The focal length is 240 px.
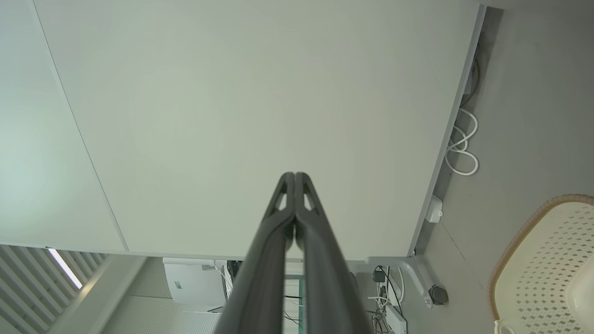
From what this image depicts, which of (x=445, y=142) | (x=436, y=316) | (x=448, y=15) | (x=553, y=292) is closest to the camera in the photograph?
(x=553, y=292)

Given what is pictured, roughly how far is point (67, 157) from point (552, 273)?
1.321 meters

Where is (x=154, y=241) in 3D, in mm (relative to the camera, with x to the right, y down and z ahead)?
(-580, 302, 950)

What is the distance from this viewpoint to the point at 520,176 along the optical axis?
21.12 inches

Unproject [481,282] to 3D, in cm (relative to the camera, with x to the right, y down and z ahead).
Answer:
(52.7, 33.1, 65.5)

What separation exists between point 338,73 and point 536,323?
0.671 m

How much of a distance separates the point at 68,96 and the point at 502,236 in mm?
1275

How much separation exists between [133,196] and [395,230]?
0.984 m

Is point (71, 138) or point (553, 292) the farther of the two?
point (71, 138)

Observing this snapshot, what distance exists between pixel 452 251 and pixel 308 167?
0.570 m

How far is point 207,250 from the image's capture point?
0.969m

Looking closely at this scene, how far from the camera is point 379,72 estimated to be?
0.636 m

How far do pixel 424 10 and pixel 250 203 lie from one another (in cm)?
76.0

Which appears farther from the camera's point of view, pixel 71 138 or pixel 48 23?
pixel 71 138

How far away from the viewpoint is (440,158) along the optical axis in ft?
2.459

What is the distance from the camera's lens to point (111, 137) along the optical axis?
73.8cm

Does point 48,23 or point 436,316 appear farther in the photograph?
point 436,316

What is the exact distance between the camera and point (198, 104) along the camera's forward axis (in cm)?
68.6

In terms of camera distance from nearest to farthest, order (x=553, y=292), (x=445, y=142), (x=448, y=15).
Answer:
1. (x=553, y=292)
2. (x=448, y=15)
3. (x=445, y=142)

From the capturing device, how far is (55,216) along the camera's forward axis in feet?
2.986

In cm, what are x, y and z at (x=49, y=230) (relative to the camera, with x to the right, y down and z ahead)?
(-105.2, 27.1, 94.9)

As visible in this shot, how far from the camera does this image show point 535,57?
19.38 inches

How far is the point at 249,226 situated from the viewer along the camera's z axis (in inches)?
35.47
